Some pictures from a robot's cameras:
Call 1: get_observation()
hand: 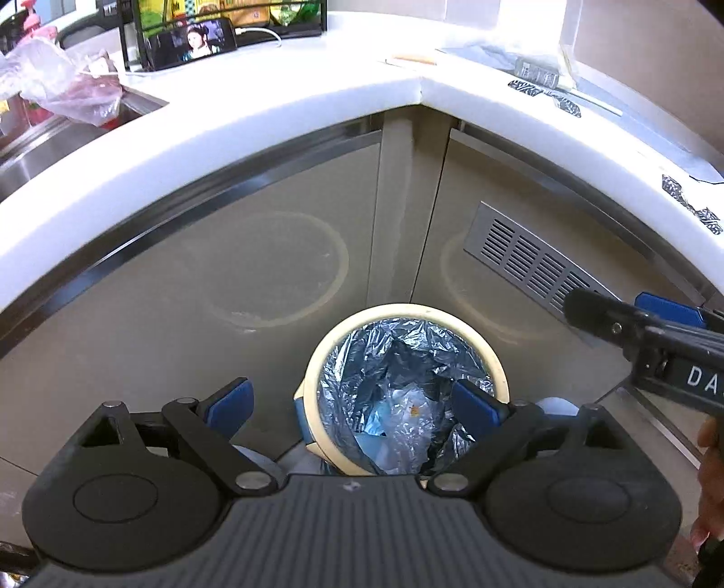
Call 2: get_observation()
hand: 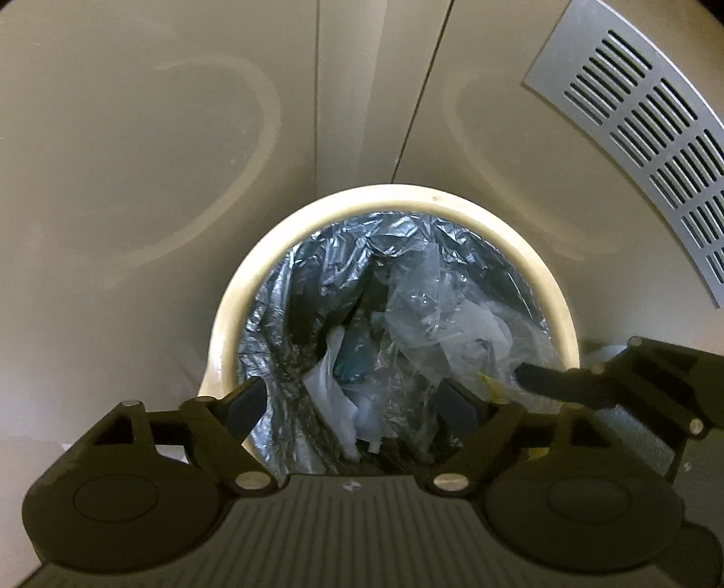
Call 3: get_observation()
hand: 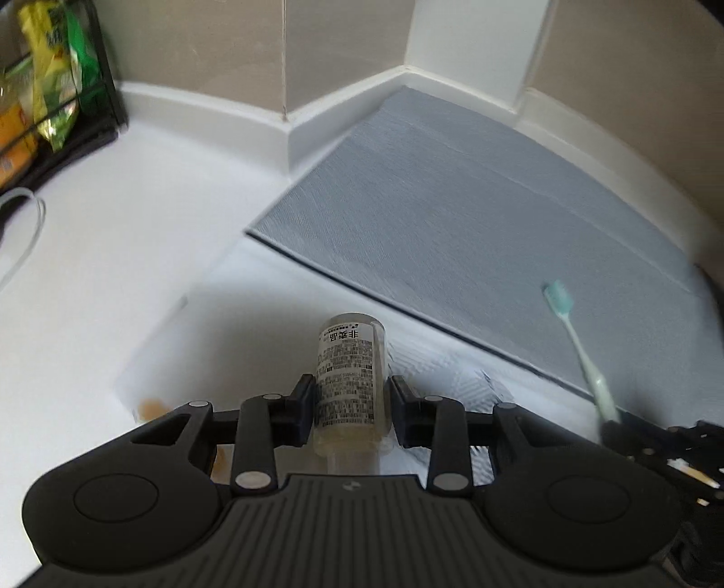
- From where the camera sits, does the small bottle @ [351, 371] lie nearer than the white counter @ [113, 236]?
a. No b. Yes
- b.
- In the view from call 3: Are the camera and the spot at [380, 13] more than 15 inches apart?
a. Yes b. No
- b.
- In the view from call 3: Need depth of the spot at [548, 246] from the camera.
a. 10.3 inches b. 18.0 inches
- a.
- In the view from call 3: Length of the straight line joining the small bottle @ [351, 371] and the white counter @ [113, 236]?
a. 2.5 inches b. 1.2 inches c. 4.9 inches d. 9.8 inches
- d.
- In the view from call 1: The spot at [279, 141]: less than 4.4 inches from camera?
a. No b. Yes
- a.
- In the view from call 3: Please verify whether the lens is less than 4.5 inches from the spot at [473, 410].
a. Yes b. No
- b.
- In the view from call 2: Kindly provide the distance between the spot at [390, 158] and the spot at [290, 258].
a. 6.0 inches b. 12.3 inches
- a.
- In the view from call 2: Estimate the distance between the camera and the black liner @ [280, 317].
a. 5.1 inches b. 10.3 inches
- b.
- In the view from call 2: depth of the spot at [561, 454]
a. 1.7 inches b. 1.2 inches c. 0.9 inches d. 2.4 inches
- d.
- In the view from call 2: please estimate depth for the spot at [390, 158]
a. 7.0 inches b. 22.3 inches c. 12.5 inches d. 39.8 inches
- c.
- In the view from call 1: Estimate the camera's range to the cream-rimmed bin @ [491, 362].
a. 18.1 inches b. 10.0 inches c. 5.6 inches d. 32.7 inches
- a.
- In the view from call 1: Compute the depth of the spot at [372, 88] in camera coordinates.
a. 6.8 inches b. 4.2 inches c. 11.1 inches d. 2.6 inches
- c.
